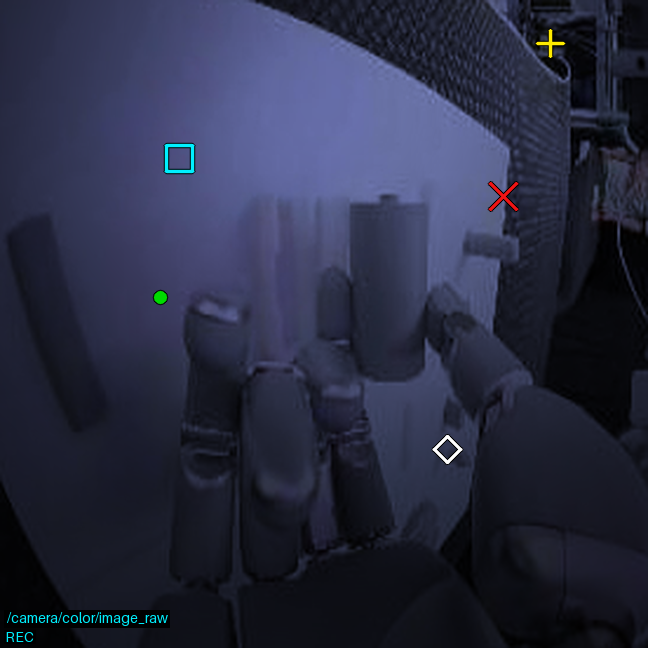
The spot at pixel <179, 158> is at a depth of 10.3 centimetres.
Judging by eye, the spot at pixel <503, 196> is 27.6 centimetres from the camera.
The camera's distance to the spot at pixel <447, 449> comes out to 28.4 centimetres.
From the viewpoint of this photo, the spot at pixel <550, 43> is 93.9 centimetres away.
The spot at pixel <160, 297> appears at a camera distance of 10.7 centimetres.
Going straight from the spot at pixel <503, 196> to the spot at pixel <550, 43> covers 135.3 centimetres.
